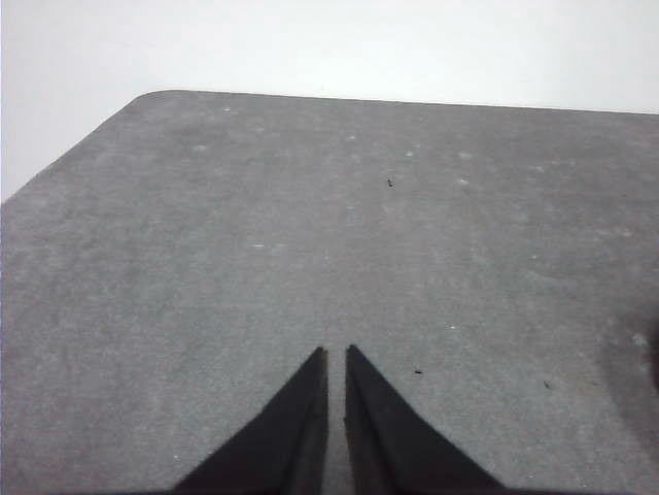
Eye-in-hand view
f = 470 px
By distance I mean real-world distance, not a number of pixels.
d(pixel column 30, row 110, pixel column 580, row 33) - 80.5 centimetres
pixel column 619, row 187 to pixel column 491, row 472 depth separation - 26.8 centimetres
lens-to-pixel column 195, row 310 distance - 30.7 centimetres
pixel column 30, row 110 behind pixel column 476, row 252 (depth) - 32.7 centimetres
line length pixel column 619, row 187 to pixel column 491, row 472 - 38.7 centimetres
